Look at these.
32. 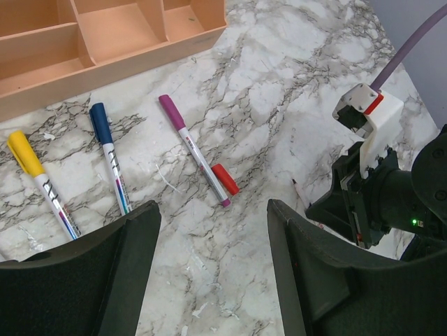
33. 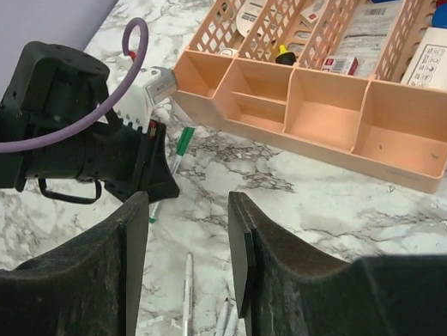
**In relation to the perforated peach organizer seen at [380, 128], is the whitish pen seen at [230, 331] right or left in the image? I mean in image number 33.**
left

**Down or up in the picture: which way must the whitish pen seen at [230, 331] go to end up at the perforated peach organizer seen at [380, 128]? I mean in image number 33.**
up

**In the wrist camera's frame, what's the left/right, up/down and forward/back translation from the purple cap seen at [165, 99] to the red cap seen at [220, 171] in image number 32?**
right by 5.9 cm, down by 7.8 cm and forward by 1.4 cm

